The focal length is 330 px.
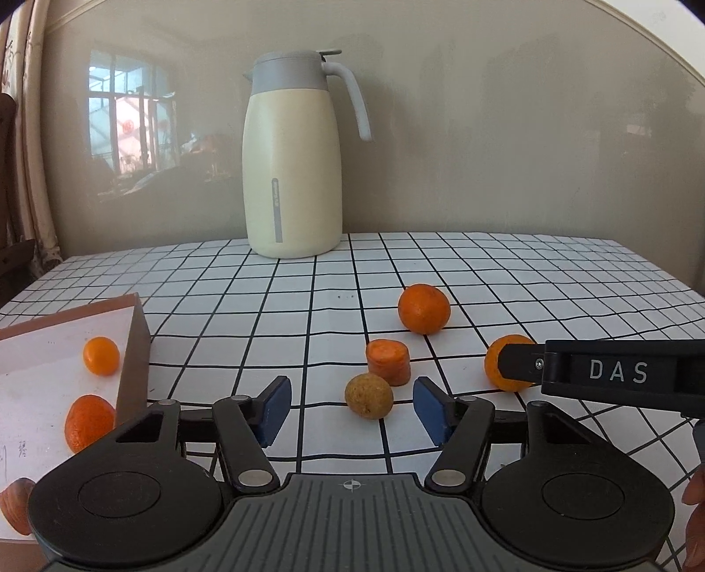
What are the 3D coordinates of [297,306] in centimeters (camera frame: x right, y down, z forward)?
(-5.2, 0.2, 30.6)

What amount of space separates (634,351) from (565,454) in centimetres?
3.9

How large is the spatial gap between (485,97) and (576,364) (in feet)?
1.73

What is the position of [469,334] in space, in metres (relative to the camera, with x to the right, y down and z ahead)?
(0.098, 0.025, 0.263)

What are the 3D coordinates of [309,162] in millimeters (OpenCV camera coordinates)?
(-51, -170, 367)

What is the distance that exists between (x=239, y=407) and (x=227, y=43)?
56.0cm

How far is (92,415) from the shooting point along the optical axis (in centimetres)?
13.0

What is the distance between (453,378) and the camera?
21.6 cm

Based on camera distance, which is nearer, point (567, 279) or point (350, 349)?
point (350, 349)

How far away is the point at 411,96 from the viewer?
44.1 cm

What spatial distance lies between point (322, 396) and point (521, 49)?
62.9cm

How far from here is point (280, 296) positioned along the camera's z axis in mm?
327

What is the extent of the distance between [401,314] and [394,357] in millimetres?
62

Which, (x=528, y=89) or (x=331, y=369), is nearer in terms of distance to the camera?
(x=331, y=369)

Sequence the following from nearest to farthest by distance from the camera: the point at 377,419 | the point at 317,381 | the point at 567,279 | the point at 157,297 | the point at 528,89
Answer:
the point at 377,419
the point at 317,381
the point at 157,297
the point at 567,279
the point at 528,89

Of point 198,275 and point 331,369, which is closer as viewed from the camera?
point 331,369

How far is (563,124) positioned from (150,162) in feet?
2.47

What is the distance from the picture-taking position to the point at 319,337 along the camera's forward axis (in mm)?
262

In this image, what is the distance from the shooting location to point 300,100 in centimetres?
33.1

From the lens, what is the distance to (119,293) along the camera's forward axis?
334 mm

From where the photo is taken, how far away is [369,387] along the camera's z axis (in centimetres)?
18.0

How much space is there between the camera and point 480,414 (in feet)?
0.29

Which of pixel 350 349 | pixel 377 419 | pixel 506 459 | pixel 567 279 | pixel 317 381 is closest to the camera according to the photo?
pixel 506 459
